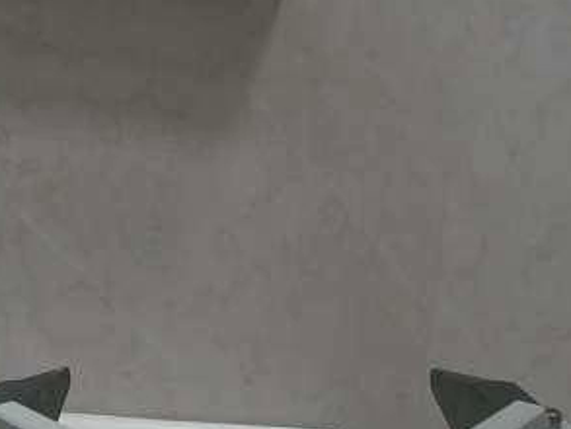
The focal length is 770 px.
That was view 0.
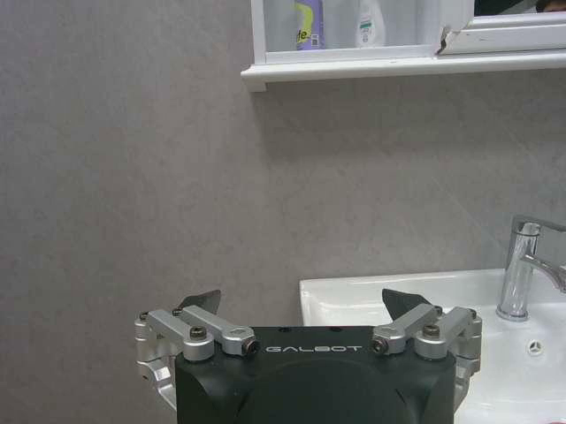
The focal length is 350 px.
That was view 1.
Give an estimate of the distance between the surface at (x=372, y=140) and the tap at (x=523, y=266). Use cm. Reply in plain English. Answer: A straight line from the surface at (x=372, y=140) to the tap at (x=523, y=266) would be 34.6 cm long.
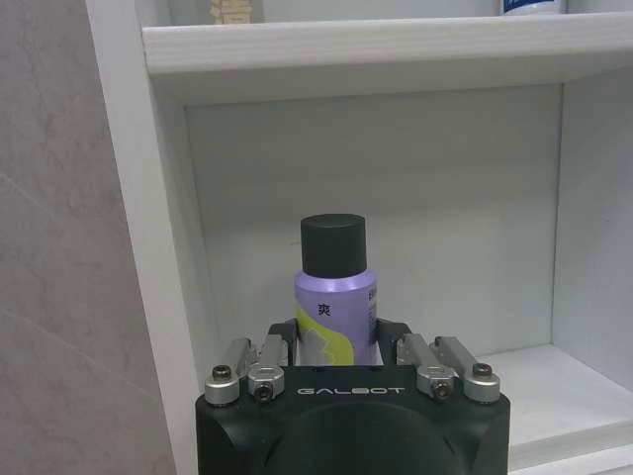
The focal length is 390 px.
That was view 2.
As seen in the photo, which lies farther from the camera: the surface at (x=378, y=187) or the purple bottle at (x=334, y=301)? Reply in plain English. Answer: Comparing how far the surface at (x=378, y=187) and the purple bottle at (x=334, y=301) are from the camera, the farther is the surface at (x=378, y=187).
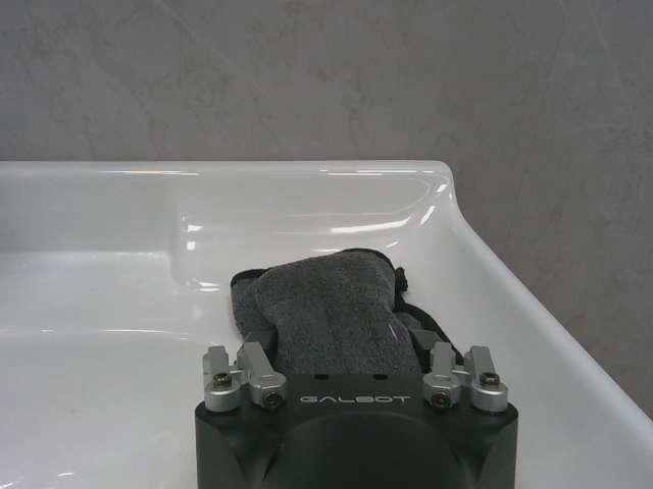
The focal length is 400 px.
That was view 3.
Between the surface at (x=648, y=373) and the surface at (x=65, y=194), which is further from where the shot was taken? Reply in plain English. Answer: Of the surface at (x=65, y=194) and the surface at (x=648, y=373), the more distant from the viewpoint is the surface at (x=648, y=373).
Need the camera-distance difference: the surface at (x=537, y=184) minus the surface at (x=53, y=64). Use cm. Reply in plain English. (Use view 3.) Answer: The surface at (x=537, y=184) is more remote from the camera than the surface at (x=53, y=64) by 7.7 cm.
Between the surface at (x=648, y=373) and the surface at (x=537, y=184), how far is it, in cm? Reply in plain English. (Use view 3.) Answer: Measured in 3D, the distance from the surface at (x=537, y=184) to the surface at (x=648, y=373) is 33.1 cm.
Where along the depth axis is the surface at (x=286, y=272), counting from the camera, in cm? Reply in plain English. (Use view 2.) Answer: The picture puts the surface at (x=286, y=272) at a depth of 27.7 cm.
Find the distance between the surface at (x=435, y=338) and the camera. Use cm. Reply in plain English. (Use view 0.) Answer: The camera's distance to the surface at (x=435, y=338) comes out to 69.0 cm.
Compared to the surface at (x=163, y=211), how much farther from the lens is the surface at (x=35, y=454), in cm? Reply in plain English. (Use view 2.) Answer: Relative to the camera, the surface at (x=35, y=454) is deeper than the surface at (x=163, y=211) by 11.5 cm.
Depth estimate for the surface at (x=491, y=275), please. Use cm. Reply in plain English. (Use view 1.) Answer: The scene depth at the surface at (x=491, y=275) is 68.8 cm.
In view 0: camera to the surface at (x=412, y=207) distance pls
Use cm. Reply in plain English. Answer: The scene depth at the surface at (x=412, y=207) is 67.8 cm.
